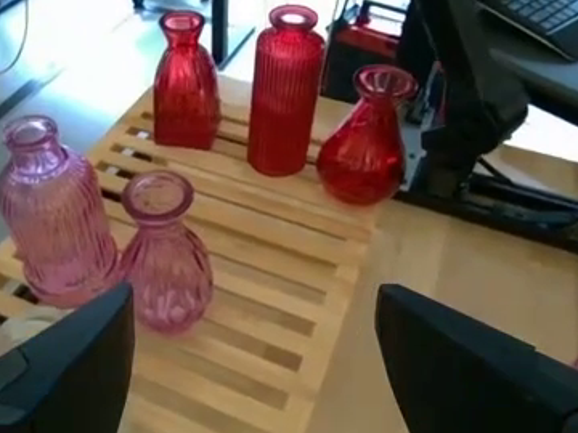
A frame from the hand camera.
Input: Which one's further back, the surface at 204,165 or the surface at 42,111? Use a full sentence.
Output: Between the surface at 204,165 and the surface at 42,111, the more distant from the lens is the surface at 42,111.
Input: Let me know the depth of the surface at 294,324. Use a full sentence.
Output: The range from the camera to the surface at 294,324 is 35.0 centimeters.
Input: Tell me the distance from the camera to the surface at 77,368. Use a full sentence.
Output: Along the camera's viewing axis, the surface at 77,368 is 6.7 centimeters out.
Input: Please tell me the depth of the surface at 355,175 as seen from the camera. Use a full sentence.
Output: The picture puts the surface at 355,175 at a depth of 41.6 centimeters.
